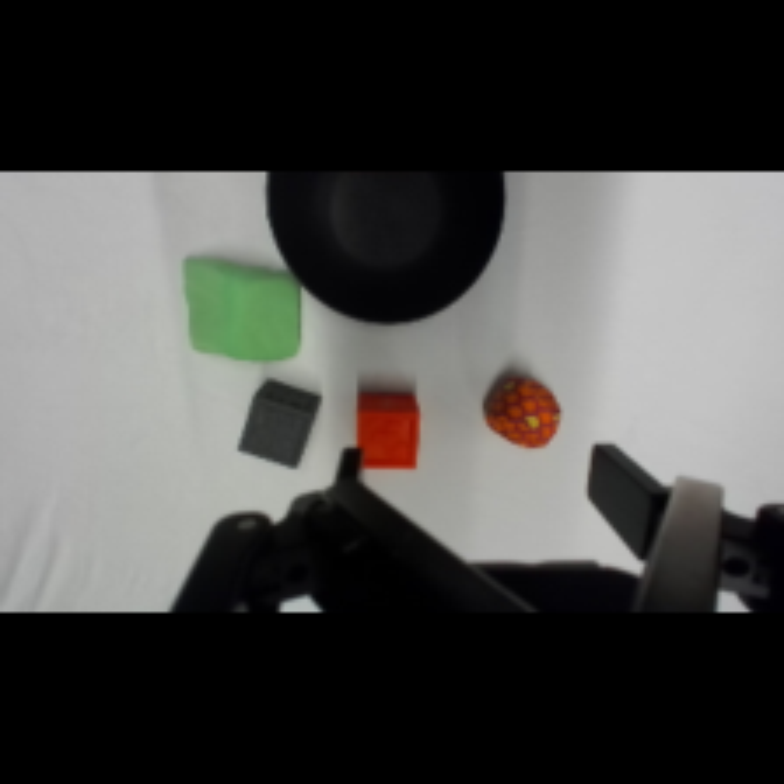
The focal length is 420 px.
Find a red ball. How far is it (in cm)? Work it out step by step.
Location: (523, 407)
Edges: (507, 435), (537, 384)
Size in pixels = sqrt((537 - 507)**2 + (435 - 384)**2) = 59 px
Actual size ~ 5.3 cm
Distance = focal length * actual size / size in pixels = 420 * 5.3 / 59 = 37.7 cm
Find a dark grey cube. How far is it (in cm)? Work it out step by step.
Location: (281, 421)
Edges: (267, 460), (291, 387)
Size in pixels = sqrt((291 - 267)**2 + (460 - 387)**2) = 77 px
Actual size ~ 7.0 cm
Distance = focal length * actual size / size in pixels = 420 * 7.0 / 77 = 38.2 cm
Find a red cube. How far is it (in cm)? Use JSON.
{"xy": [390, 428], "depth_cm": 38.0}
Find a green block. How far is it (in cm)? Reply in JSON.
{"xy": [243, 306], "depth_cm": 34.7}
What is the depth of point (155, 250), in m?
0.372
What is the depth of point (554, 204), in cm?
37.3
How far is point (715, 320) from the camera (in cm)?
41.0
